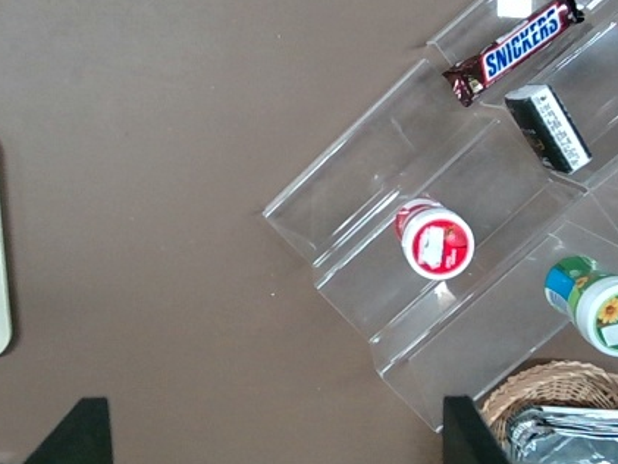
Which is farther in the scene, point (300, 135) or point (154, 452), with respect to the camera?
point (154, 452)

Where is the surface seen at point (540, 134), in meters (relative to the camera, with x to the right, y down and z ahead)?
(0.179, -0.075, 0.443)

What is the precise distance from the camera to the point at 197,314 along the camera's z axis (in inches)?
25.36

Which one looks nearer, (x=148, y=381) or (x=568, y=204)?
(x=568, y=204)

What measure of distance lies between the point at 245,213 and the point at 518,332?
0.960 feet

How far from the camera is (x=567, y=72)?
0.571 metres

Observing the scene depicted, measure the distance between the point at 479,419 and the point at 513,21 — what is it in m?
0.527

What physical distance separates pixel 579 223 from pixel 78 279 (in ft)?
1.677

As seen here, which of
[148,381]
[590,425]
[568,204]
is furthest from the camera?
[148,381]

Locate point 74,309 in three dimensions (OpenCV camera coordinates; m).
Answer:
(-0.256, 0.084, 0.646)

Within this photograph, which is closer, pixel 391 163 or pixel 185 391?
pixel 391 163

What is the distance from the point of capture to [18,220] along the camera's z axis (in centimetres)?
62.8

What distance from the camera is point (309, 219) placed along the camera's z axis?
0.615 meters

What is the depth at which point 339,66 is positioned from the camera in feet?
1.915

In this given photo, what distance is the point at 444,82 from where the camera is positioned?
58.3cm

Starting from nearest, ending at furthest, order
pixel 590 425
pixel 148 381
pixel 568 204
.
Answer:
pixel 568 204 < pixel 590 425 < pixel 148 381

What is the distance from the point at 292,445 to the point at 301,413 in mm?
41

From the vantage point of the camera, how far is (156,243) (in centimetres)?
62.8

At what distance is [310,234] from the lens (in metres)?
0.617

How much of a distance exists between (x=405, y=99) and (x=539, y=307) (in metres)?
0.238

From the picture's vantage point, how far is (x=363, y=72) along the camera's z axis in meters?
0.584

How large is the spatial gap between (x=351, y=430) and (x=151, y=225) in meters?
0.320

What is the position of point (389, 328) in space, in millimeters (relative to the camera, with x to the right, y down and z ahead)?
(78, 93, 567)
